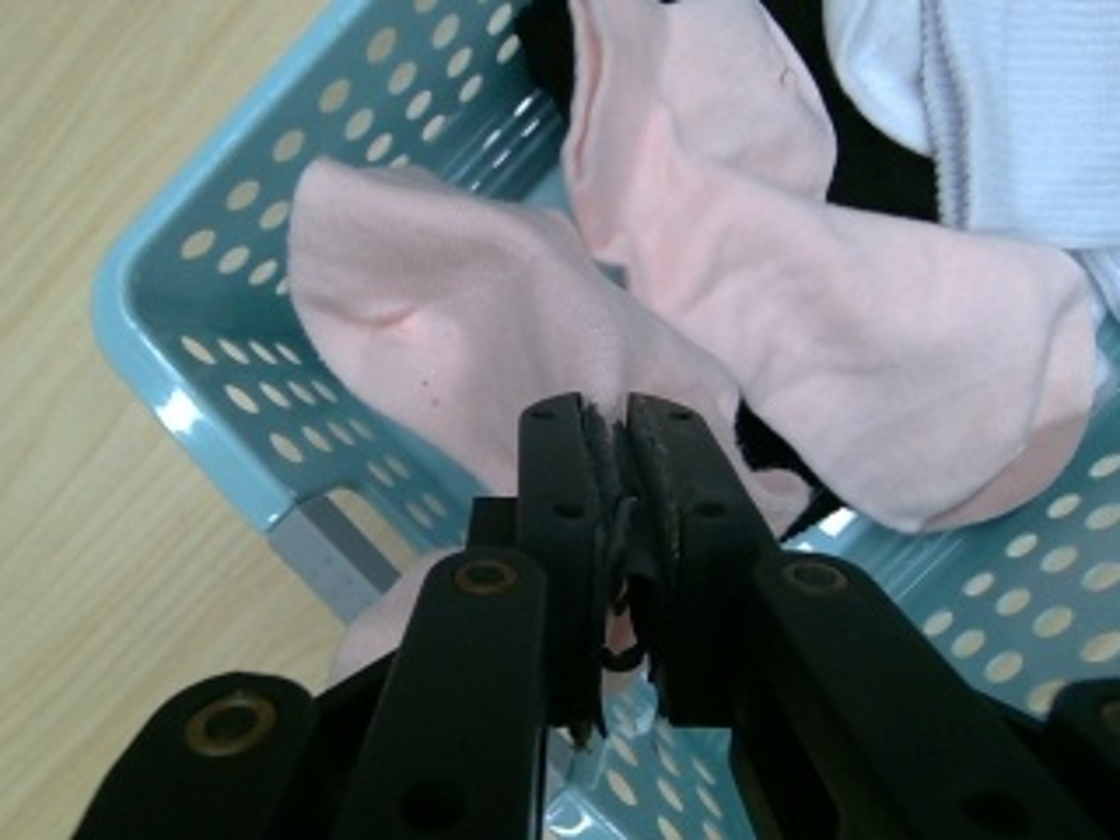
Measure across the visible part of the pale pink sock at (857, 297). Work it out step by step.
Physical span ≈ 16.1 cm
Edges: (579, 70), (1061, 464)
Apparent span = √((1061 − 579)² + (464 − 70)²) = 623 px
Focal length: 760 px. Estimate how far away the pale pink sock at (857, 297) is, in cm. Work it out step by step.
Depth = focal length × physical span ÷ apparent span = 760 × 16.1 ÷ 623 = 19.6 cm
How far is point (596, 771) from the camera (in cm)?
16.1
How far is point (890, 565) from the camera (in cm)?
22.5
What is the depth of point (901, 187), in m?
0.195
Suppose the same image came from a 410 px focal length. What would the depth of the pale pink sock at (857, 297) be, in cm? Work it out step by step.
Depth = focal length × physical span ÷ apparent span = 410 × 16.1 ÷ 623 = 10.6 cm
